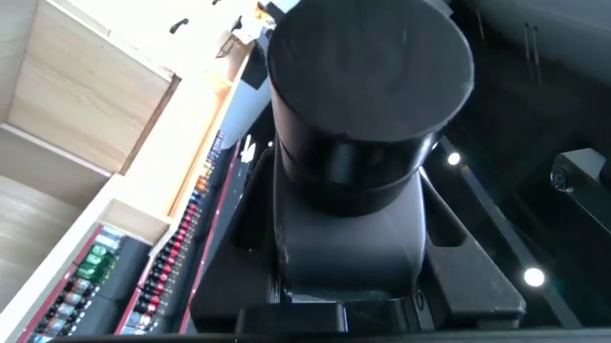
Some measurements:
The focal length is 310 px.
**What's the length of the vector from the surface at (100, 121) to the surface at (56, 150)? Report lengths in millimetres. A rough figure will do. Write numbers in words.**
one hundred thirty-five millimetres

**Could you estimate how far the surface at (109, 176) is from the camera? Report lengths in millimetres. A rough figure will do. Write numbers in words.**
seven hundred forty-seven millimetres

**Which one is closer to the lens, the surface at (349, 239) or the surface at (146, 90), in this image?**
the surface at (349, 239)

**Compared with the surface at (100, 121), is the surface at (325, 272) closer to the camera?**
yes

